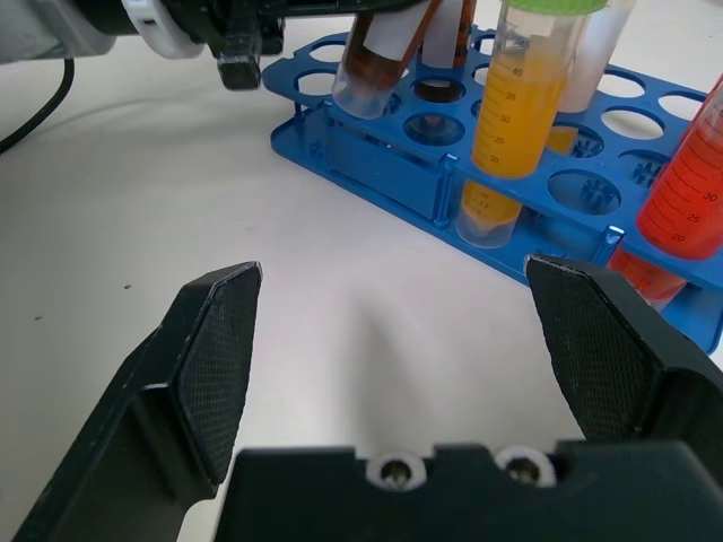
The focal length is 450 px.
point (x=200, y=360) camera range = 0.07 m
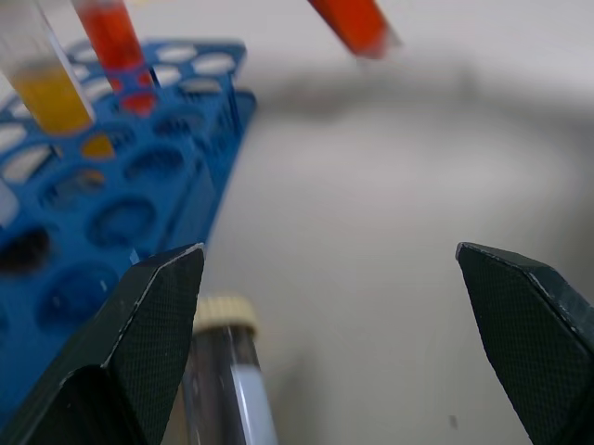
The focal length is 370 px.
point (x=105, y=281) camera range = 0.14 m
